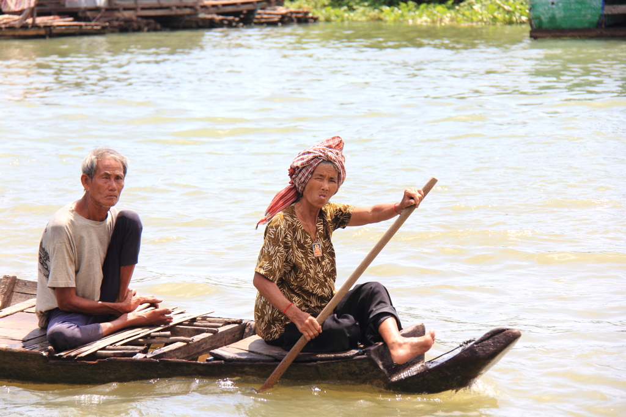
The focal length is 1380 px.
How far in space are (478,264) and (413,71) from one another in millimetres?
21188

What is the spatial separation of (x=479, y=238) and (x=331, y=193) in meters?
5.67

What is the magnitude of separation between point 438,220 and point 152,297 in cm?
586

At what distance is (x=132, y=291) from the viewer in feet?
24.8

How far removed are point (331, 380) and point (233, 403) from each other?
506 millimetres

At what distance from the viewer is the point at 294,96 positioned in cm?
2716

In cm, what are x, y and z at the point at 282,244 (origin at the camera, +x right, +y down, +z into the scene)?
(-14, 17, 649)

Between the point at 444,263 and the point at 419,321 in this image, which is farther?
the point at 444,263

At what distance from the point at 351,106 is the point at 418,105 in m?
1.30

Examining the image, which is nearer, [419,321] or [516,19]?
[419,321]

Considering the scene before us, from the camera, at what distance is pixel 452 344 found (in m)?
8.37

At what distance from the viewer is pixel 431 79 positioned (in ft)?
97.0

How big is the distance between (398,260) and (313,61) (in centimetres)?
2552

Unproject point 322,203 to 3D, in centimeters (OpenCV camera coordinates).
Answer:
(4, -2, 654)

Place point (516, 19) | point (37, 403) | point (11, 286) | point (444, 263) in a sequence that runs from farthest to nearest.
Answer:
point (516, 19) > point (444, 263) > point (11, 286) > point (37, 403)

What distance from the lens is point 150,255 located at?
11.9 m

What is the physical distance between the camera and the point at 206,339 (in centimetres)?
705

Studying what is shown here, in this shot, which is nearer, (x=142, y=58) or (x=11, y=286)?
(x=11, y=286)

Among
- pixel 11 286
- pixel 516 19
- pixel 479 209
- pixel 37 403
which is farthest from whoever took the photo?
pixel 516 19

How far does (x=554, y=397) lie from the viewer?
7.08 m

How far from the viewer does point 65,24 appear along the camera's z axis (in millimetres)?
47750

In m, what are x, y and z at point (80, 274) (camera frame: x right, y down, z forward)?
(-1.17, 0.33, 6.94)

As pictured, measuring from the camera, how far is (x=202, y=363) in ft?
22.2
